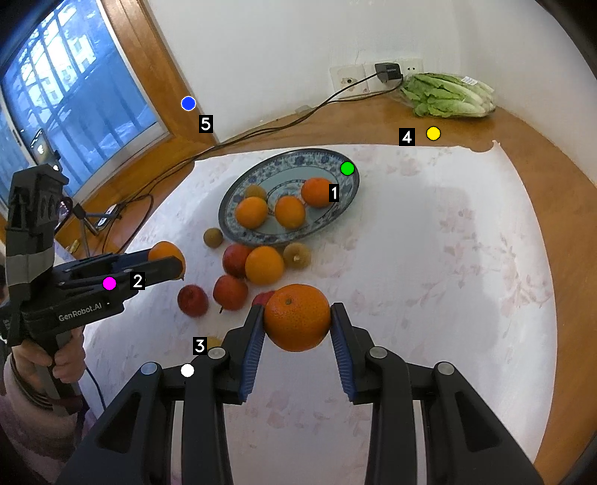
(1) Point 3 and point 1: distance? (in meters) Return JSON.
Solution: {"estimate_m": 0.26}
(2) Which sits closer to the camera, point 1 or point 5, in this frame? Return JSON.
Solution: {"estimate": "point 1"}
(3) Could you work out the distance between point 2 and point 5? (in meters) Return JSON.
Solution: {"estimate_m": 0.51}
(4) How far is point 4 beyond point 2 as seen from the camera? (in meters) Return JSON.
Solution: {"estimate_m": 0.20}
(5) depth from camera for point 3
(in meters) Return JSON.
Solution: {"estimate_m": 0.07}
